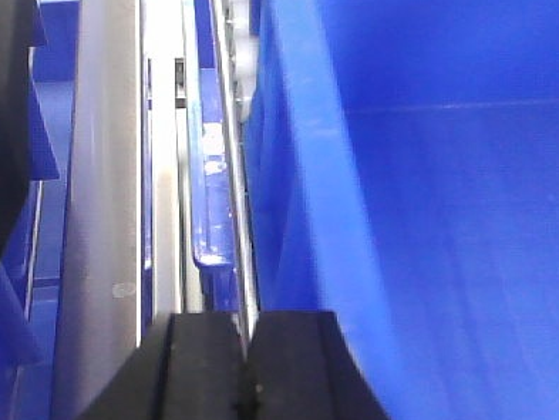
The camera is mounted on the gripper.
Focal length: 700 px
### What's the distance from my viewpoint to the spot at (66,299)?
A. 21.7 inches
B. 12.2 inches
B

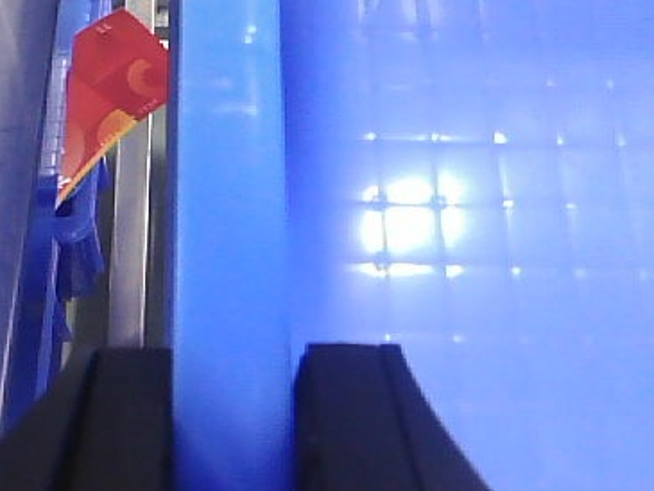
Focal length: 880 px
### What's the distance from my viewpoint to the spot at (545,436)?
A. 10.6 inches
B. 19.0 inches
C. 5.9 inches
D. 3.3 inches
A

